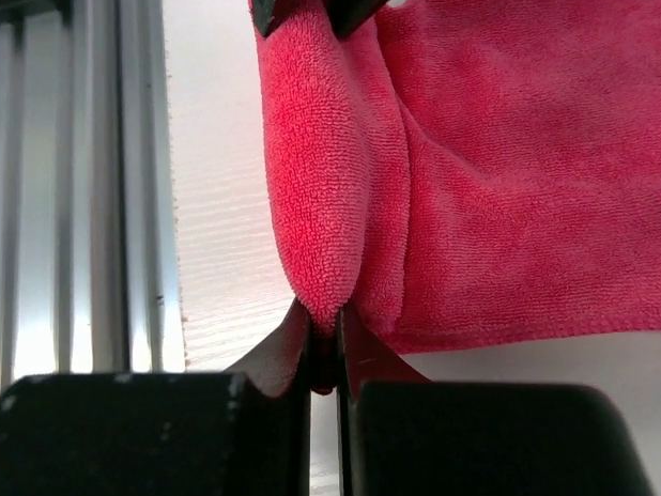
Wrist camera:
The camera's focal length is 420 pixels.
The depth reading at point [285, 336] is 10.4 cm.
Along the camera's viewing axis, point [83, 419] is 3.5 cm out.
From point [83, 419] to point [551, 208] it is 16.5 cm.
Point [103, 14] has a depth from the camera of 23.6 cm.
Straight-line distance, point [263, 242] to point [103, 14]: 16.9 cm.
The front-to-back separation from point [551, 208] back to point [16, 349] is 3.4 cm.
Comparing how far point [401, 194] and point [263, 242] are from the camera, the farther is point [263, 242].
